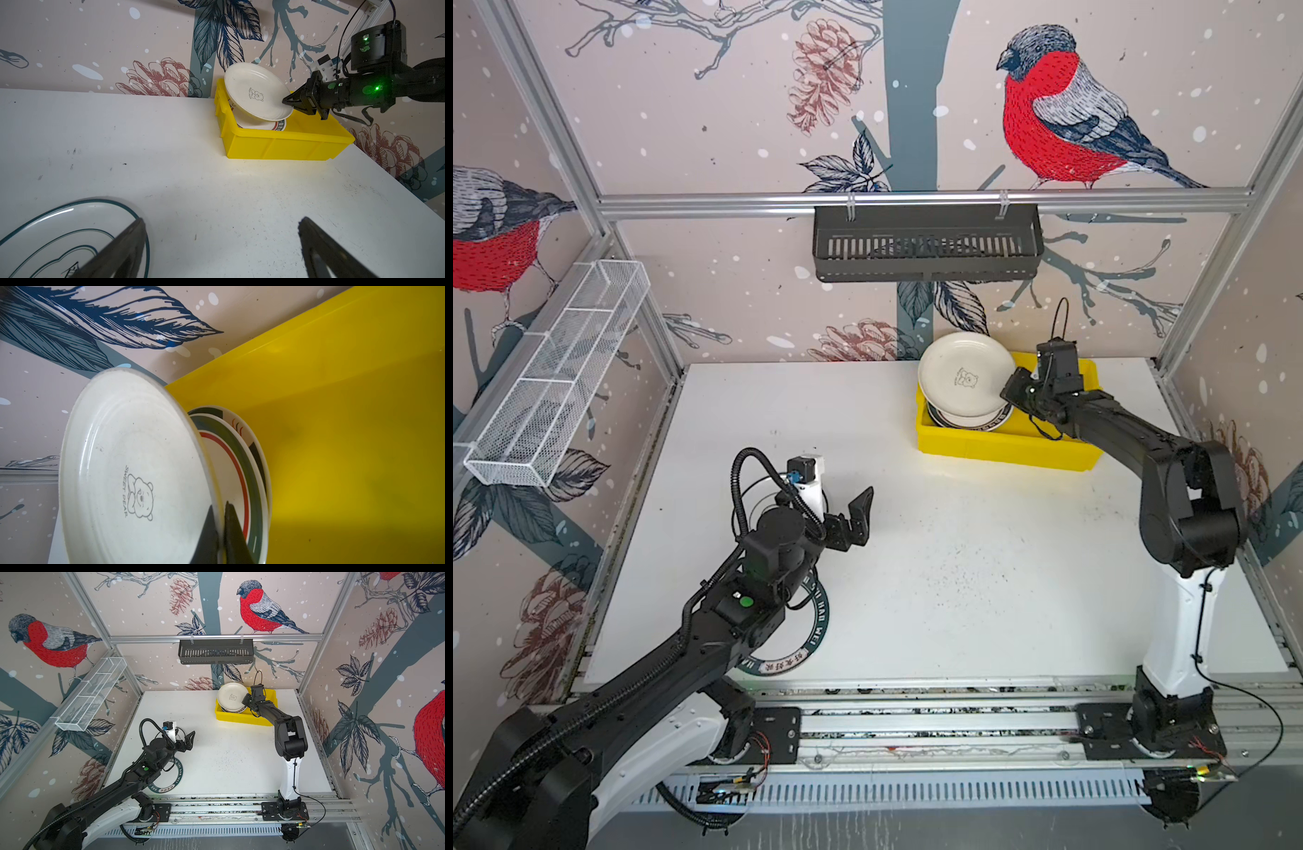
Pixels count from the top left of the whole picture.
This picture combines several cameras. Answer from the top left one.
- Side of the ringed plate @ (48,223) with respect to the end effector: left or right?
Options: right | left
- left
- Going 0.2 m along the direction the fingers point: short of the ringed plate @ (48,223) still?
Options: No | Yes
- No
